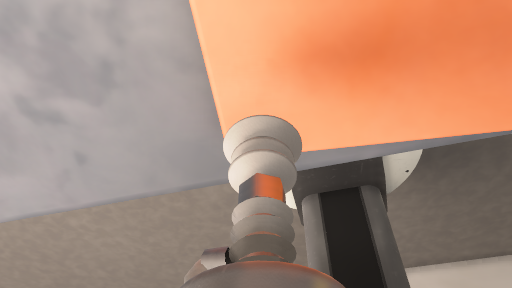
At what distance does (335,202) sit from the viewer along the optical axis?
990 millimetres

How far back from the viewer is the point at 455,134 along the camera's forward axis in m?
0.18

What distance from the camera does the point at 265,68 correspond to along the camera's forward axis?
157 mm

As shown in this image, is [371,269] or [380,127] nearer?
[380,127]

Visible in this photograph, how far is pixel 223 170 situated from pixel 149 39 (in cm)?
8.1

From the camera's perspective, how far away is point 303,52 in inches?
6.00

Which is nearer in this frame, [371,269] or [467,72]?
[467,72]

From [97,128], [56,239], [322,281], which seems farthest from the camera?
[56,239]

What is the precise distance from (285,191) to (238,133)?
0.02 metres

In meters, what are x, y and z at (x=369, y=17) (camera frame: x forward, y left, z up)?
(0.143, -0.041, 0.046)

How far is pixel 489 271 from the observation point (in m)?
1.60

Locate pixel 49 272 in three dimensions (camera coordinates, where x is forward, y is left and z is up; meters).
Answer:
(1.751, 0.915, -0.569)

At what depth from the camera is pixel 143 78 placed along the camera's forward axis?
0.594 feet

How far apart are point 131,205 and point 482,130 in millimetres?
1424

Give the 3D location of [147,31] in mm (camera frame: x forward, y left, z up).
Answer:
(167, 46, 47)

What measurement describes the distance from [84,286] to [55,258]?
228 mm

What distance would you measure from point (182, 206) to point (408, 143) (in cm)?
132.8

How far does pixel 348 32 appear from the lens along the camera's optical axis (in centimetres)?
14.7

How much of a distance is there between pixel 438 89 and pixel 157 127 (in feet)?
0.43

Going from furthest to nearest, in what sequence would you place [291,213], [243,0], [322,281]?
[243,0] > [291,213] > [322,281]

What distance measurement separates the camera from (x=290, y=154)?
0.12 meters

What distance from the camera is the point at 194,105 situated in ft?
0.62

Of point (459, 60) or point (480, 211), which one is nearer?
point (459, 60)
